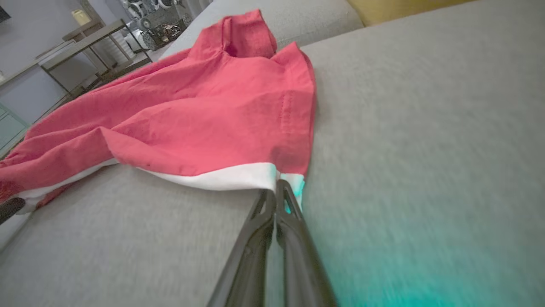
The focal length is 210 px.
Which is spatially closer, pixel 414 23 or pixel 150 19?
pixel 414 23

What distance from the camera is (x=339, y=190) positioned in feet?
0.330

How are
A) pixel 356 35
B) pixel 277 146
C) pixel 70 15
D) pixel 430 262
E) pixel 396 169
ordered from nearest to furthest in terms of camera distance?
pixel 430 262 → pixel 396 169 → pixel 277 146 → pixel 356 35 → pixel 70 15

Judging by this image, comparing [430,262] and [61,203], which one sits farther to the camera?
[61,203]

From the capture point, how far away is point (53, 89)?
6.018 ft

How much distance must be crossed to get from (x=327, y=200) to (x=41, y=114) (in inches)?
104.00

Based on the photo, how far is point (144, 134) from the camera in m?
0.169

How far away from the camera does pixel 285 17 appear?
433 millimetres

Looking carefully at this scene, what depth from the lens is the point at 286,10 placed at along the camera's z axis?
1.471 feet

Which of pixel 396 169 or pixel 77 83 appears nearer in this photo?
pixel 396 169

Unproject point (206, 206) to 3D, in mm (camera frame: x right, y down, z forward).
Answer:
(-38, 21, 122)

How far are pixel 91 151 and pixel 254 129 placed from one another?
150mm

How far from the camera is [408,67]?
145 millimetres

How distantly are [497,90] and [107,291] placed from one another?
23.8 centimetres

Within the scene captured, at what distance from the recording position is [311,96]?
5.56 inches

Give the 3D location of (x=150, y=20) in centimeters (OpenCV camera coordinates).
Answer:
(-155.1, -190.3, 257.0)

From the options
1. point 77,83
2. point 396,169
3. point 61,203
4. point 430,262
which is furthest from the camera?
point 77,83

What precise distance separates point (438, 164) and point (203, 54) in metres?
0.222

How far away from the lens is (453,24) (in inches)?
6.76

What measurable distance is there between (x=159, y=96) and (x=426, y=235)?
0.236 m

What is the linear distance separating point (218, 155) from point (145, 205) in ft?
0.200

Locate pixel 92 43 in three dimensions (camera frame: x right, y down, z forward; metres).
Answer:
(-1.443, -1.022, 1.605)

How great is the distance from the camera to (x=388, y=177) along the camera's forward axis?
9.7cm
